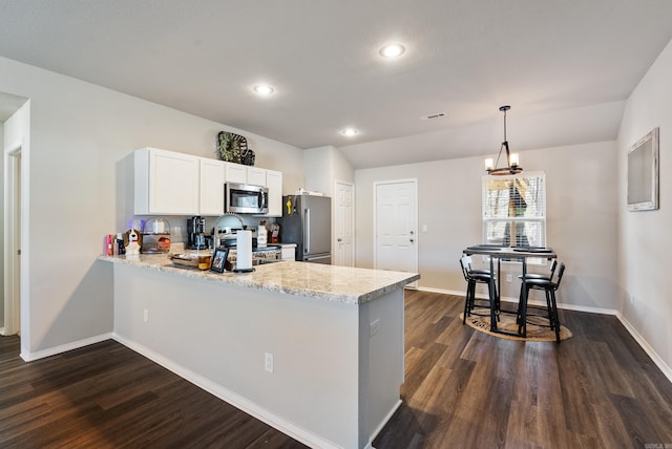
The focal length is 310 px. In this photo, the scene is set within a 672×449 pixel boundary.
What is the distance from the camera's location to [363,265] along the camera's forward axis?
21.2ft

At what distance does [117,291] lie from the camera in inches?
131

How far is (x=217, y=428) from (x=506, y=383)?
2.15 metres

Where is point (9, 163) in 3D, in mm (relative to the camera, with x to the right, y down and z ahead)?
(-3615, -681, 3439)

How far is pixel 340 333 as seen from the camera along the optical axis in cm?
167

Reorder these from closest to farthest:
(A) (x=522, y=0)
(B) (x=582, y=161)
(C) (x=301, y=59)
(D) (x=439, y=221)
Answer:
(A) (x=522, y=0)
(C) (x=301, y=59)
(B) (x=582, y=161)
(D) (x=439, y=221)

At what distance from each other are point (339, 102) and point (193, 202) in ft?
6.81

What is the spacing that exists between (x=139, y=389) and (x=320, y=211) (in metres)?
3.45

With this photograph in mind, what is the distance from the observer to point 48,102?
2.91m

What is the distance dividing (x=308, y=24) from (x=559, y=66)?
2.25 metres

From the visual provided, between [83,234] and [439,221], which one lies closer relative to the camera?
[83,234]

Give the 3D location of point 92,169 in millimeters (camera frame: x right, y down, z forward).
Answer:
(-2495, -566, 3184)

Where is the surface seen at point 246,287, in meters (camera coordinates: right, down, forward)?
(-0.60, 0.42, 2.07)

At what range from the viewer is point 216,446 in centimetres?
177

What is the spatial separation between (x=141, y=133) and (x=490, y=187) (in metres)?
5.05

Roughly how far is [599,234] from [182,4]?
5.52 m

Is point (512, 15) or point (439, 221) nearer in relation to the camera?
point (512, 15)

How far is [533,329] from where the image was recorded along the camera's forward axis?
3684mm

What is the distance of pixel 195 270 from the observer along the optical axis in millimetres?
2336

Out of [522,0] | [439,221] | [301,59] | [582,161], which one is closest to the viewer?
[522,0]

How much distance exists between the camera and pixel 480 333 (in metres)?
3.58

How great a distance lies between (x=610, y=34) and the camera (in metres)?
2.29

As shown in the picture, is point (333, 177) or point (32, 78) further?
point (333, 177)
